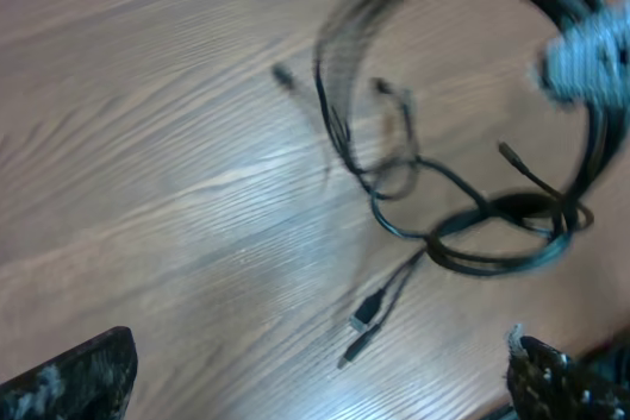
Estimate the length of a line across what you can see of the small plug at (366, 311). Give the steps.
Actual span ≈ 5.2 cm
Endpoints: (355, 327), (384, 289)
Apparent span = √((384 - 355)² + (327 - 289)²) = 48 px
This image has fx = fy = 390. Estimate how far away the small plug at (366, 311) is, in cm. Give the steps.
Distance from the camera = focal length · actual span / apparent span = 390 · 5.2 / 48 = 42.2 cm
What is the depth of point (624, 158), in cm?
49.3
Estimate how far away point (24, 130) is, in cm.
38.5
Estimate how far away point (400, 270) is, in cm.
43.4
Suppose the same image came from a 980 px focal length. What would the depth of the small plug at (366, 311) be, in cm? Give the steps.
Distance from the camera = focal length · actual span / apparent span = 980 · 5.2 / 48 = 106.2 cm
